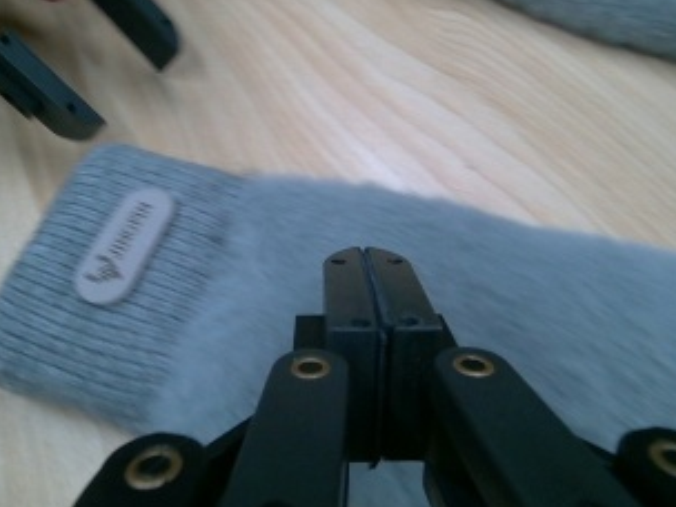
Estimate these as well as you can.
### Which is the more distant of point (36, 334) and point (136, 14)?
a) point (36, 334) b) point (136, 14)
b) point (136, 14)

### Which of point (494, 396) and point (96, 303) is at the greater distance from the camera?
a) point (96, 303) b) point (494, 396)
a) point (96, 303)

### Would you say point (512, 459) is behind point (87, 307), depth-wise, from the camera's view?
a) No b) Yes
a) No

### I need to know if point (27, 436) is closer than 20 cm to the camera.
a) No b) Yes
b) Yes

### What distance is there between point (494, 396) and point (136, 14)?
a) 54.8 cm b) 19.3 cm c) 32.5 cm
b) 19.3 cm

